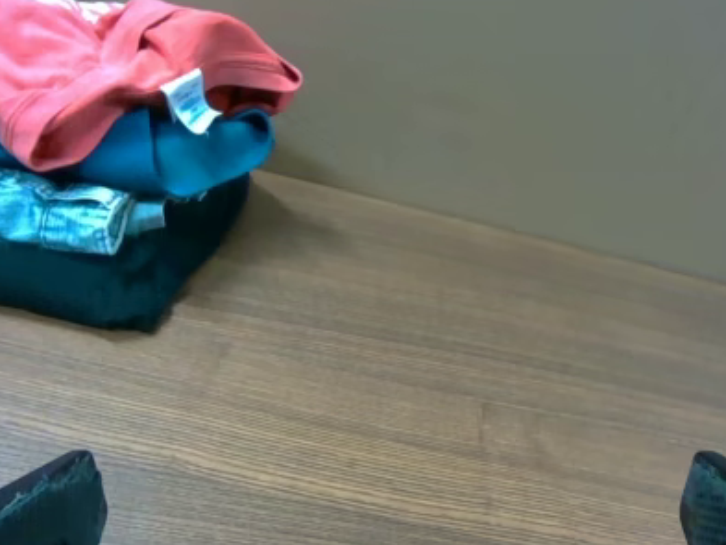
> Depth to the plain wall at (638, 84), please.
53.5 cm.
> How far off is the spot at (645, 266) from whoever took this picture?
62.4 cm.
